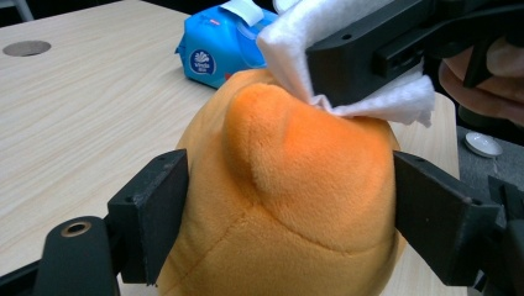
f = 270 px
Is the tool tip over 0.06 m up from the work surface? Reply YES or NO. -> YES.
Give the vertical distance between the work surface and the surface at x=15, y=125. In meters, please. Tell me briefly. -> Its height is 0.000 m.
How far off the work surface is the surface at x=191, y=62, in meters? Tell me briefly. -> It's 0.028 m up.
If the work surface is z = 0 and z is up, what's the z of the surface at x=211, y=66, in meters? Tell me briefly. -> Its height is 0.032 m.
